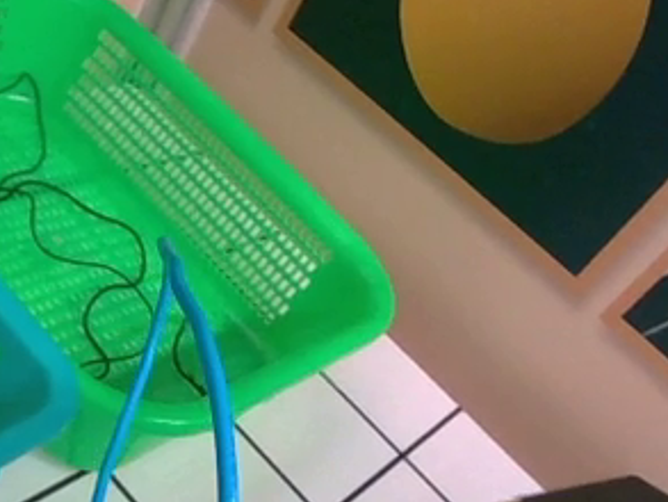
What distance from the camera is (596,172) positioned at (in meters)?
0.67

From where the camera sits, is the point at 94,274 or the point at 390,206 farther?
the point at 390,206

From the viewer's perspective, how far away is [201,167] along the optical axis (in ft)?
2.09

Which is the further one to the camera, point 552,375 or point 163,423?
point 552,375

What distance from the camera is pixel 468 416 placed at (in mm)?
689

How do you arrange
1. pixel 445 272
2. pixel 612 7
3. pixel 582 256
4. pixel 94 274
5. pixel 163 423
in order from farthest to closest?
1. pixel 445 272
2. pixel 582 256
3. pixel 612 7
4. pixel 94 274
5. pixel 163 423

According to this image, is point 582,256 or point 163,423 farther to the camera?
point 582,256

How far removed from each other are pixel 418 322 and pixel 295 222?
0.20 meters

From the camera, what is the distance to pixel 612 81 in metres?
0.65

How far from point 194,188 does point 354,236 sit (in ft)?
0.41

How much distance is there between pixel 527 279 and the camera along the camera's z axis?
2.331 ft

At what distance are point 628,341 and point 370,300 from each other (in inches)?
8.91

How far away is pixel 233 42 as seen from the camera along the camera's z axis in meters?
0.80

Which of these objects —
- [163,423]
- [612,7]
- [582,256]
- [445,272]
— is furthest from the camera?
[445,272]

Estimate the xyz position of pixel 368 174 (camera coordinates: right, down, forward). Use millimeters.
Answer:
(26, -61, 762)

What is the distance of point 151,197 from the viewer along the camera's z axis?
65.7 cm

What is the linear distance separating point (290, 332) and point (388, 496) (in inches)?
4.91

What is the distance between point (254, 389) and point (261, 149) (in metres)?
0.22

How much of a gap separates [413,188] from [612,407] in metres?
0.22

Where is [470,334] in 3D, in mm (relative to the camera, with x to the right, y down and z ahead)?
(108, 68, 742)

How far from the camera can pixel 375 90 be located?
74.4 centimetres

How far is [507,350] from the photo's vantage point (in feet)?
2.39

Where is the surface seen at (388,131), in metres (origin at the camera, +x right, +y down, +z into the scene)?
(0.041, -0.094, 0.745)
